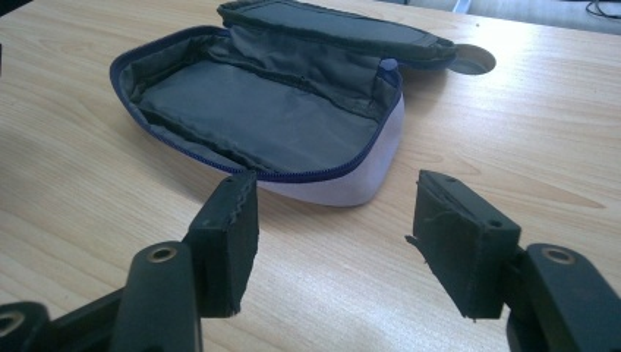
- what depth is point x=488, y=91 at
A. 7.3cm B. 13.9cm C. 3.9cm D. 26.5cm
- D.
- Estimate the distance from the camera to point x=167, y=310.
A. 2.9cm B. 5.2cm
- B.
- From this vantage point, how far off is point x=440, y=332?
A. 91.4cm B. 51.0cm C. 15.9cm D. 28.5cm
- C.
- From where the camera stands, is point x=577, y=53 or point x=180, y=316 closer?
A. point x=577, y=53 B. point x=180, y=316
- B.
- Which one is more distant from the lens: point x=188, y=19 or point x=254, y=52?
A. point x=188, y=19 B. point x=254, y=52
- A.
- I want to know how far point x=180, y=316 is from point x=488, y=91.
A. 40.9cm B. 20.5cm C. 28.9cm D. 57.9cm
- C.
